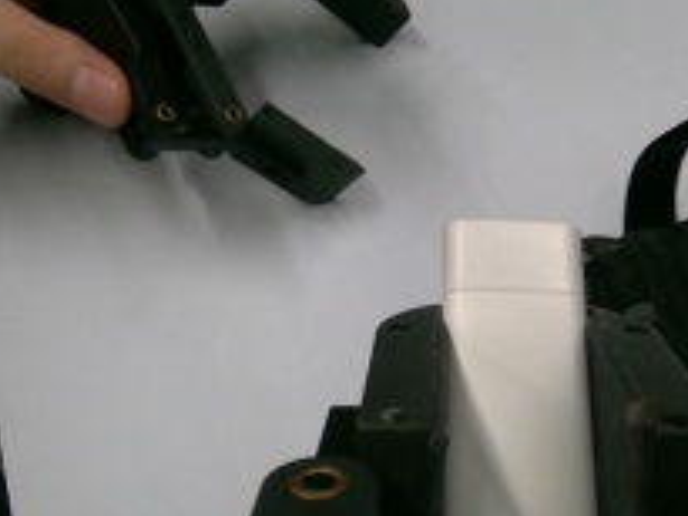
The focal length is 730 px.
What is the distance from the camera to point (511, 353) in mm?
101

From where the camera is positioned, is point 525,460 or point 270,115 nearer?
point 525,460

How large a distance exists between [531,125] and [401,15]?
0.244 feet

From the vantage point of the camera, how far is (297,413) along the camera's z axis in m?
0.217

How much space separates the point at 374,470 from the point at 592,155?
8.39 inches

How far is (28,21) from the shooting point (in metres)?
0.229

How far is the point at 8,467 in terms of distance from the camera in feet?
0.733

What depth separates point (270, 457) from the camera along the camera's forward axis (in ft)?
0.687

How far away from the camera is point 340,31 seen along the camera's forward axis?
0.329 metres

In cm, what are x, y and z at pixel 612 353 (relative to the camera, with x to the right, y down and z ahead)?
(3.3, 1.2, 8.6)

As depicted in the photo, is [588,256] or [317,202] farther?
[317,202]

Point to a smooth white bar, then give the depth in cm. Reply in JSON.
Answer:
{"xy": [518, 413], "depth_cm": 9.2}

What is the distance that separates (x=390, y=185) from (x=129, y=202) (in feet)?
0.321

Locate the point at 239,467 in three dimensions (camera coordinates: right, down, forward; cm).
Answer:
(-2.9, 6.0, 20.9)

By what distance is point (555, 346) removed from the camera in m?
0.101

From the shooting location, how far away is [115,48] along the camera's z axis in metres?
0.230

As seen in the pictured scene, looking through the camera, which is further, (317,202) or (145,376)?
(317,202)

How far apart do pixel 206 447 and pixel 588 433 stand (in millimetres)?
148
